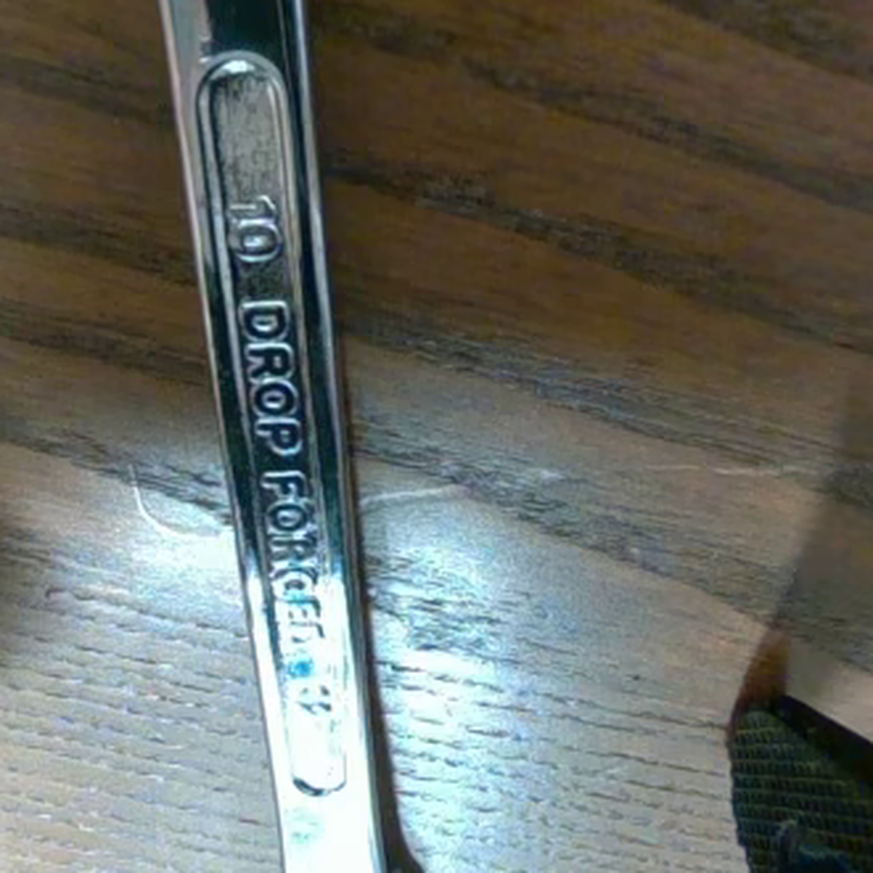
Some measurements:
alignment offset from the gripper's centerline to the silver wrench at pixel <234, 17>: 6mm left; 72mm up
